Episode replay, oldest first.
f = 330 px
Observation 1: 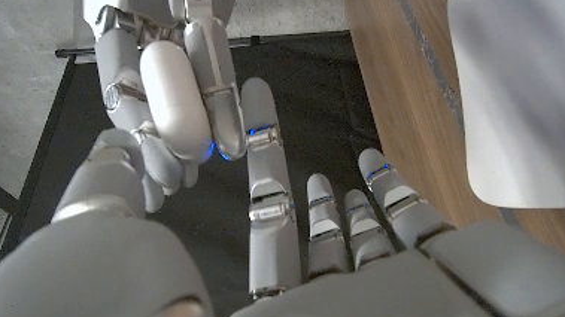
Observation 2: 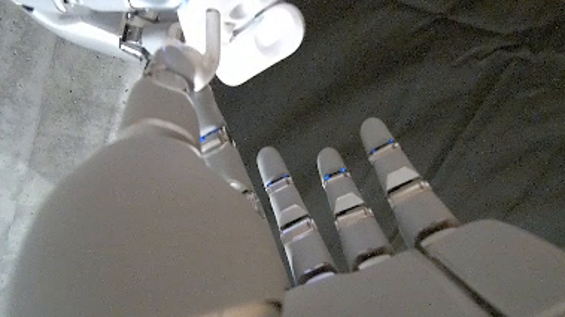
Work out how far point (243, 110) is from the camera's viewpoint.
Roughly 71.9 cm
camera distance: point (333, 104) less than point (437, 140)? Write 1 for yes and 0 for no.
0
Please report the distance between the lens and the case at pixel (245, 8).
Roughly 15.9 cm
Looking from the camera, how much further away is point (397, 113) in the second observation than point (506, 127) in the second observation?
Roughly 8.2 cm
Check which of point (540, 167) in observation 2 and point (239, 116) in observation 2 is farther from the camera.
Point (239, 116) in observation 2
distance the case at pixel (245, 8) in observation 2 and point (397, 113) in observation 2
Roughly 42.9 cm
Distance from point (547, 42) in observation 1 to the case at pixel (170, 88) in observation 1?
Roughly 24.0 cm
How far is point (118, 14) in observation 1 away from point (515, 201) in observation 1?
Roughly 30.0 cm
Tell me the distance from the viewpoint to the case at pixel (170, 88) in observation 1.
Roughly 15.3 cm
